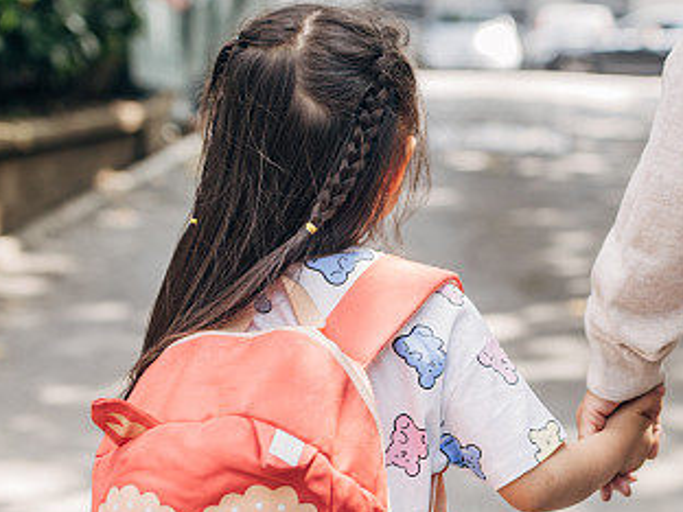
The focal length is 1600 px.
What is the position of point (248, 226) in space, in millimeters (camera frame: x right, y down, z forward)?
(-115, -36, 2024)

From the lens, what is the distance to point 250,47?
2049 mm

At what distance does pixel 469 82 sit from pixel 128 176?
33.9 feet

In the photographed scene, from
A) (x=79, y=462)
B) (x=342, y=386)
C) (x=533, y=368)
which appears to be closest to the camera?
(x=342, y=386)

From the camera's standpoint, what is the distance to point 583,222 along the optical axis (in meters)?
10.1

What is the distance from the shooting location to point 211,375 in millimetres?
1872

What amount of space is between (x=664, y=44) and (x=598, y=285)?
2687cm

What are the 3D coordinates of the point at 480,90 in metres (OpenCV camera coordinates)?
(1.69, -2.00, 19.46)

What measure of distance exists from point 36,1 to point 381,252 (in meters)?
7.58

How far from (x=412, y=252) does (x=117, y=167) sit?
3.54m

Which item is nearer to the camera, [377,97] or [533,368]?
[377,97]

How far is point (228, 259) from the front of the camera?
203 centimetres

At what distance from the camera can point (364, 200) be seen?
6.66ft

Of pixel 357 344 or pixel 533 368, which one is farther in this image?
pixel 533 368

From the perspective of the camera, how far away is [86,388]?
6255mm

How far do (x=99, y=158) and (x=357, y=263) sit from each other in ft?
30.3

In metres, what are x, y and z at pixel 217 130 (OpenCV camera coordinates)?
(-0.16, -0.16, 2.07)

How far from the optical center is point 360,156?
201 centimetres

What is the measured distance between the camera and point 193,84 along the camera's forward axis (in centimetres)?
1490

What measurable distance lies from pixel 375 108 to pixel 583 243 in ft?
24.7

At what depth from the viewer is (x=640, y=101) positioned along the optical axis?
18.3 meters

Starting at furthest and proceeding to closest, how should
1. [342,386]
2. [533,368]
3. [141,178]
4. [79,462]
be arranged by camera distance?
[141,178]
[533,368]
[79,462]
[342,386]
